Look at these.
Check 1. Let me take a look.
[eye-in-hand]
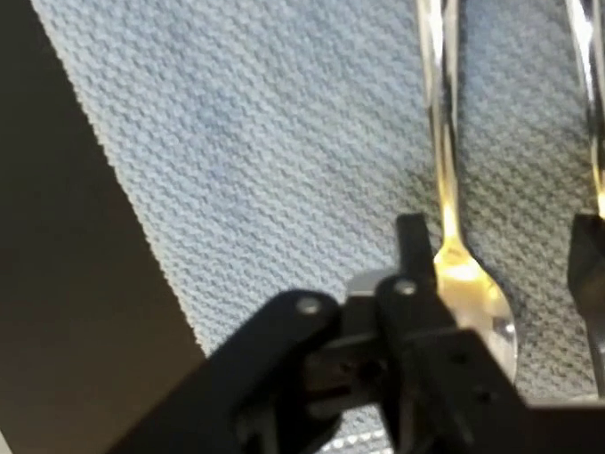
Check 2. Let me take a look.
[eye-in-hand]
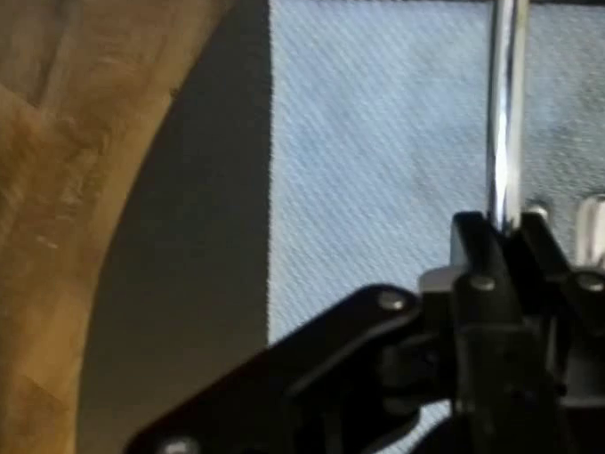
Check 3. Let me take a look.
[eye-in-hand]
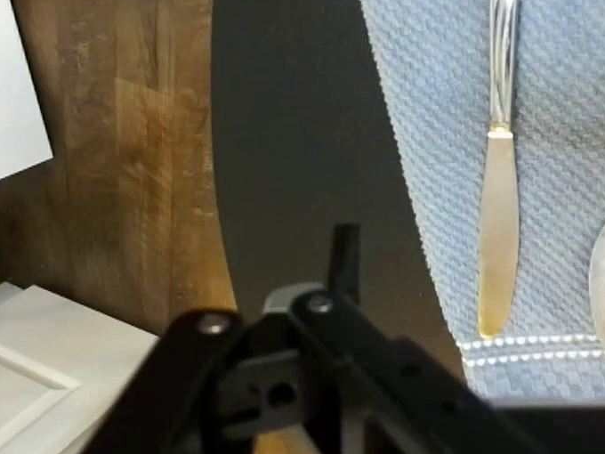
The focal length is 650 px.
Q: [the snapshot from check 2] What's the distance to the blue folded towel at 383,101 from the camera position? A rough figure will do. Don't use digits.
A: thirty centimetres
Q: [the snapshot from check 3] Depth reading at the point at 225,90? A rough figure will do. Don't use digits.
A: thirty-four centimetres
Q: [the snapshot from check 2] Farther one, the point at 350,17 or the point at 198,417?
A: the point at 350,17
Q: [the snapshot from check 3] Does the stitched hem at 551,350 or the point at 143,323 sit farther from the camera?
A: the point at 143,323
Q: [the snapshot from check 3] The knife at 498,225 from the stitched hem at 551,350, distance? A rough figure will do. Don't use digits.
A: seven centimetres
